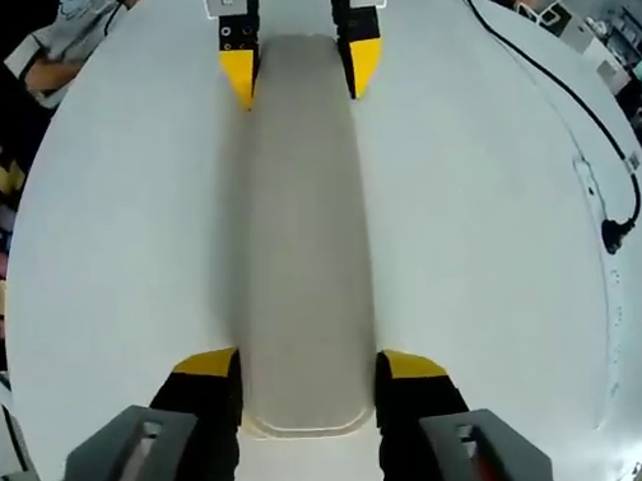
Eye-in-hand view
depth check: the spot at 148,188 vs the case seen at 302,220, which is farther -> the spot at 148,188
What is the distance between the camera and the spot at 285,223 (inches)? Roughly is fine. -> 4 inches
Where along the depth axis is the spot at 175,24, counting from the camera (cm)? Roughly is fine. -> 20 centimeters
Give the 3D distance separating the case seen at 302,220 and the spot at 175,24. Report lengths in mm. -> 305 millimeters
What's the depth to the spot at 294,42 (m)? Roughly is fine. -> 0.15 meters
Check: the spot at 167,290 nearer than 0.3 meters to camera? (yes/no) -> yes
